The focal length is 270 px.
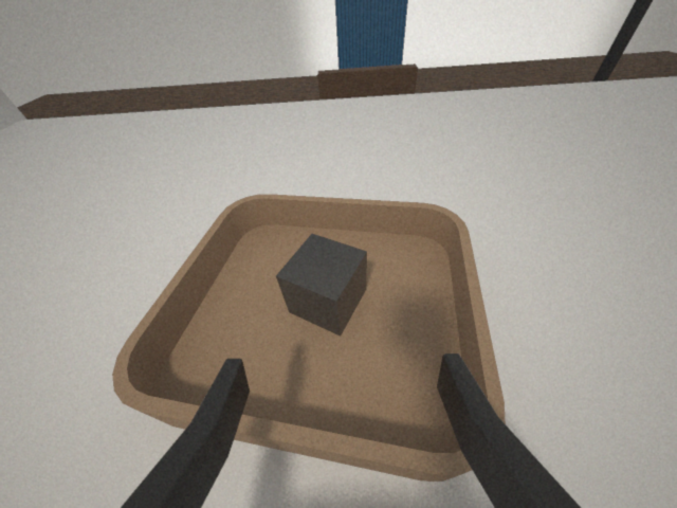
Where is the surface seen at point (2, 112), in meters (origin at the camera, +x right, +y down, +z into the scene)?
(-0.646, -0.272, 0.527)

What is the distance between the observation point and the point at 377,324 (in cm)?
19.4

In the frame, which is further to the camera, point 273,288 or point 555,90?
point 555,90

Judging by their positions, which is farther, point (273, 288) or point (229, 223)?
point (229, 223)

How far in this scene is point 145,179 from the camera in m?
0.361

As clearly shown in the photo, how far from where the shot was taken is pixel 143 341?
16.5 cm

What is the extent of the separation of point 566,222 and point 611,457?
193mm

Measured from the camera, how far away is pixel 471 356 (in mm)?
157

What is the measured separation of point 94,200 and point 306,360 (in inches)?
13.51

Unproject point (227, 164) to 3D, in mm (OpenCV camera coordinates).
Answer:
(-152, -123, 375)

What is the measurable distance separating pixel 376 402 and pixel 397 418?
1.4cm

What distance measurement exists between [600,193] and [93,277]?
0.501 metres

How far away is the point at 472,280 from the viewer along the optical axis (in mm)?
176

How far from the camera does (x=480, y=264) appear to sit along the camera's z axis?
23.0 centimetres

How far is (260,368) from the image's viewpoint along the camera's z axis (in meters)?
0.178

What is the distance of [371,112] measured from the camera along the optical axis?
471 millimetres

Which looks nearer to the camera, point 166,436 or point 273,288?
point 166,436
